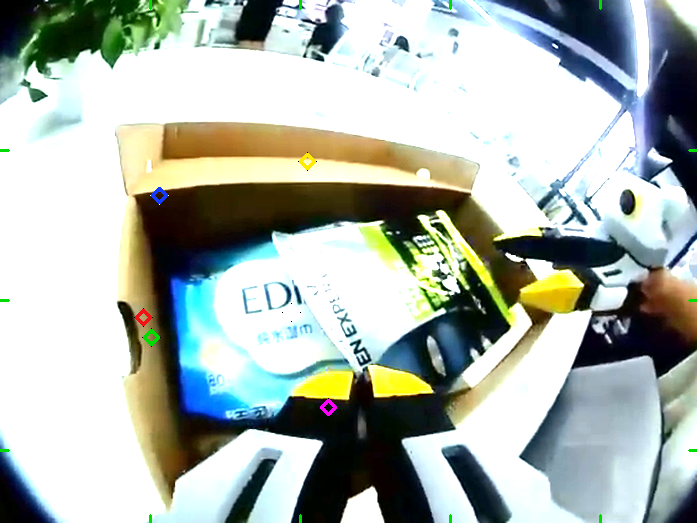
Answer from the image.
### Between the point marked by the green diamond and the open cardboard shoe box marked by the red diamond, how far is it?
1.1cm.

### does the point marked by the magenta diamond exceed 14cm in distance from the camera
Nope.

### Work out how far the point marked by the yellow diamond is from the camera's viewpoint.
28.4cm.

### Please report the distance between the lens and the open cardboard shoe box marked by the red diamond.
8.9cm.

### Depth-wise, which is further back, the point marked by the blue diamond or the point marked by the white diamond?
The point marked by the white diamond.

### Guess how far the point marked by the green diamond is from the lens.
9.3cm.

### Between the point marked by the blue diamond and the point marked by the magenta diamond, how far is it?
12.8cm.

